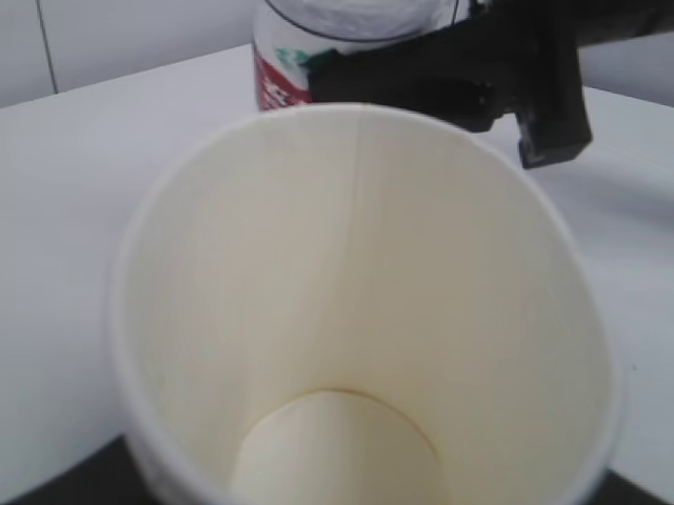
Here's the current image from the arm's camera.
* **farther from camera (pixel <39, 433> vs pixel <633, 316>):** Pixel <633, 316>.
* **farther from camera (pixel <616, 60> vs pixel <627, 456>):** Pixel <616, 60>.
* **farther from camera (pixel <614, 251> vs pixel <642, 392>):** Pixel <614, 251>.
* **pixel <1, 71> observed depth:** 42.3cm.
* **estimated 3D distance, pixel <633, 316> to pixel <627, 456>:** 11.8cm.
